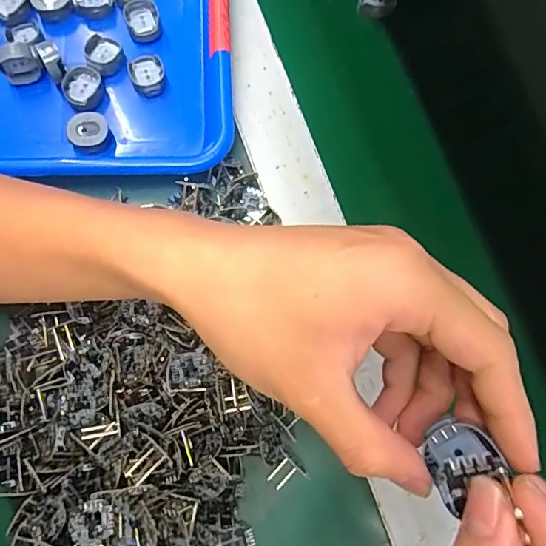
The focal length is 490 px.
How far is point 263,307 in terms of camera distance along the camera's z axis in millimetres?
161

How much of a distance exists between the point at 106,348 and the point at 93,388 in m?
0.025

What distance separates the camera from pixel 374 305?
5.95 inches

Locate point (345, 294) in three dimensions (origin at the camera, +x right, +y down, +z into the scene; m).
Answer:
(0.022, 0.007, 0.152)

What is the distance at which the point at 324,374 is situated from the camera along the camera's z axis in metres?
0.158

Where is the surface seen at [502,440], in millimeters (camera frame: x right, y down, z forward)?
(75, 55, 164)

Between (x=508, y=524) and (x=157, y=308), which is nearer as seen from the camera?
(x=508, y=524)

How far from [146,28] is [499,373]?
331 mm

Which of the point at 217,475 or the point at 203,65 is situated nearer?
the point at 217,475

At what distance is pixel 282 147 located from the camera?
1.170ft

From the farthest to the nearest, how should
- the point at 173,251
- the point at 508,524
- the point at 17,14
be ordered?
1. the point at 17,14
2. the point at 173,251
3. the point at 508,524

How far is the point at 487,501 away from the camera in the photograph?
148 mm

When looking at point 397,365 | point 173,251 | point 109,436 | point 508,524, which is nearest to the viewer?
point 508,524

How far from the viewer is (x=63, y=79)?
1.095 feet

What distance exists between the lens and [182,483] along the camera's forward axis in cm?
27.9

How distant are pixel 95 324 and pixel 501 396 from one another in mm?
238

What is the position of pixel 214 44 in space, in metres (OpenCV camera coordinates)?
(-0.041, -0.159, 0.336)

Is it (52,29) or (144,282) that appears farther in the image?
(52,29)

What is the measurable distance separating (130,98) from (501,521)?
0.339m

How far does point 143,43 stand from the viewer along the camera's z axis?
14.03 inches

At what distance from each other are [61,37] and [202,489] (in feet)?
1.112

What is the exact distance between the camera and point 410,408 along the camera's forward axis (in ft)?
0.644

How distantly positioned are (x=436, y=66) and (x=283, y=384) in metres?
0.749
